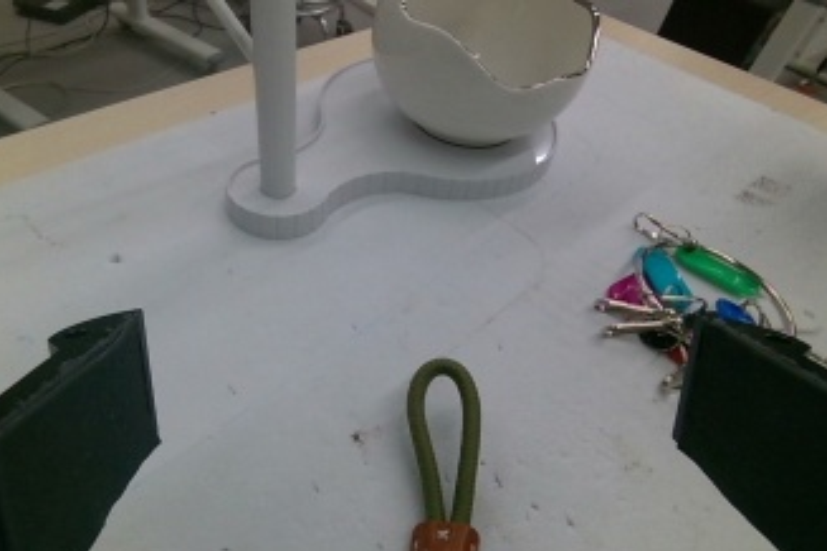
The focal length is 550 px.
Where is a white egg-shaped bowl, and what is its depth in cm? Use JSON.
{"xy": [491, 84], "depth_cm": 29.3}
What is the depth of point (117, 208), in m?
0.305
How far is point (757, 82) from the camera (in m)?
0.522
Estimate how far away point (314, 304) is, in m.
0.271
